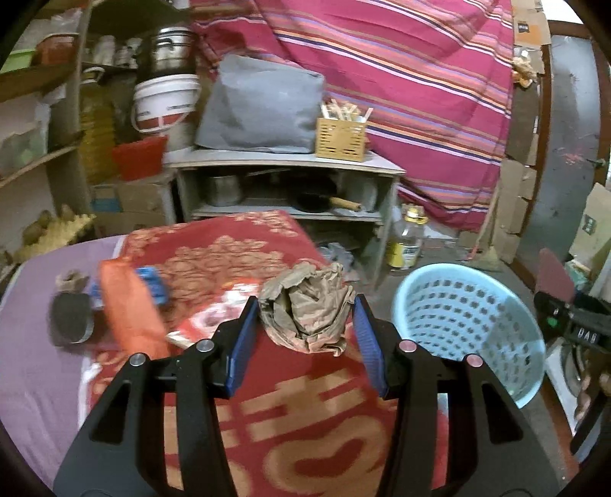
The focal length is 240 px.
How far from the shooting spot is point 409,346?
0.071 meters

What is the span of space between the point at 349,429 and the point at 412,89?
4.076 ft

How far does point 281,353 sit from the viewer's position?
0.215m

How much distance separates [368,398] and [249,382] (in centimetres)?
10.9

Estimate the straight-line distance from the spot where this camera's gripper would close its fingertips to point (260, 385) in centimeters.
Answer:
11.4

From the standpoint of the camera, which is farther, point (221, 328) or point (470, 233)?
point (470, 233)

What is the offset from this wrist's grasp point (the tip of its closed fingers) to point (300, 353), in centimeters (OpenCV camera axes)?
(-0.5, 7.4, 8.4)

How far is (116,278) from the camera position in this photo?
0.198 m

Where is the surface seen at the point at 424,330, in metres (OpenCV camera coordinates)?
(0.220, 0.162, 0.377)

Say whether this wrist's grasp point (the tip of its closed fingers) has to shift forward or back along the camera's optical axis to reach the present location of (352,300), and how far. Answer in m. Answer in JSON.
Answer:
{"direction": "back", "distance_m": 0.020}

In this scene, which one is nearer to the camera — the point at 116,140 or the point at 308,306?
the point at 308,306

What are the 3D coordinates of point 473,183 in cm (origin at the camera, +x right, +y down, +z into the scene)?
(102.7, -36.3, 114.2)

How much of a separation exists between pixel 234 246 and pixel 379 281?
2.826 feet

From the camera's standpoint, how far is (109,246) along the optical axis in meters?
0.330

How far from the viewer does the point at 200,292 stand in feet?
0.914

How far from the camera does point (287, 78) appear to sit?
64.1cm

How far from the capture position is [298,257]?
0.350 metres

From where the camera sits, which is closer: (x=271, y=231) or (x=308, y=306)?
(x=308, y=306)

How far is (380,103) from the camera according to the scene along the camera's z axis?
899mm

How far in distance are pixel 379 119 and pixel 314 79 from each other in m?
0.424

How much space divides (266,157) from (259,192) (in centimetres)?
27.5

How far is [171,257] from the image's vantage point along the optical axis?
33.6 cm

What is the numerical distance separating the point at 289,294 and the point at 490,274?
62.60 inches

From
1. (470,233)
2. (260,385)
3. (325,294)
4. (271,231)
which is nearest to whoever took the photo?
(325,294)

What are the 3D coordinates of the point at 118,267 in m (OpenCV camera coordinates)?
(-0.209, 0.028, 0.202)

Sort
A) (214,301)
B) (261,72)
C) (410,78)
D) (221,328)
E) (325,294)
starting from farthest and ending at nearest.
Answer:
(410,78)
(261,72)
(214,301)
(325,294)
(221,328)

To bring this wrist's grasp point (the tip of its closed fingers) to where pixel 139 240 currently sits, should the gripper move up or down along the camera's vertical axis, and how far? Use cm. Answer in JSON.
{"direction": "up", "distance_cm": 3.9}
